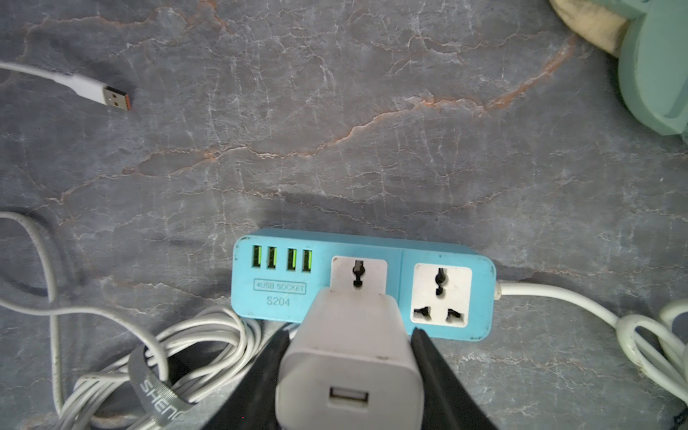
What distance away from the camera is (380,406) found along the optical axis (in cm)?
6.1

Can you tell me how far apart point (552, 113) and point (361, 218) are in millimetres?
146

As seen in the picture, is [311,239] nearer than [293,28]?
Yes

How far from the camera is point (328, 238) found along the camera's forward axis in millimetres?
152

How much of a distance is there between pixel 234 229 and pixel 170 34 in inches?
5.55

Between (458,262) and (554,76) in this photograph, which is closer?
(458,262)

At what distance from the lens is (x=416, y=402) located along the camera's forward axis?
64mm

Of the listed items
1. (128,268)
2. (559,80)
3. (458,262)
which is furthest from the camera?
(128,268)

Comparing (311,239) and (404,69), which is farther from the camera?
(404,69)

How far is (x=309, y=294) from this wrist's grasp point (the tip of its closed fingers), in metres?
0.055

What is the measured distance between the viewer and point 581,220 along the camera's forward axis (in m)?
0.165

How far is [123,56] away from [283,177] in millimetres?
147

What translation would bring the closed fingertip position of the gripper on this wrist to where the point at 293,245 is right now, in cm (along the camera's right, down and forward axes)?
(-3.1, -3.1, 5.1)

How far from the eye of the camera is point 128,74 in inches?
7.06

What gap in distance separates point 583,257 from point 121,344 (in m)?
0.346

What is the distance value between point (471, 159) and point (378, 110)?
7.2 cm

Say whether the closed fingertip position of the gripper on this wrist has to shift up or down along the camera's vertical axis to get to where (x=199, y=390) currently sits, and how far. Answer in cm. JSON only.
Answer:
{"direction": "down", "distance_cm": 6.6}

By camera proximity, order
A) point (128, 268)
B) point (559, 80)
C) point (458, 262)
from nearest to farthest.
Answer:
point (458, 262) < point (559, 80) < point (128, 268)

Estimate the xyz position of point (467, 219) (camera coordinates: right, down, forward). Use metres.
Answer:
(0.087, 0.006, 0.170)

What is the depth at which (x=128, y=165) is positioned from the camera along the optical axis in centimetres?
18.1

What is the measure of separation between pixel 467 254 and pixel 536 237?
6.7 centimetres

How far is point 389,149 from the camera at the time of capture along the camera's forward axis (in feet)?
0.560

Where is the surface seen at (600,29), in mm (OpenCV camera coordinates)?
(163, -107, 153)

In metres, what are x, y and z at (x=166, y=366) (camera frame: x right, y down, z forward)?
(-0.116, 0.094, 0.157)

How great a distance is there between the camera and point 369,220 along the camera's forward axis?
0.173 m

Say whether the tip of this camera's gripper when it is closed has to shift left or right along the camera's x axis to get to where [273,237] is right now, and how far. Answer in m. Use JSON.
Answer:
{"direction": "left", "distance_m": 0.044}

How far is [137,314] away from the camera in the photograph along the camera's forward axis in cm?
18.5
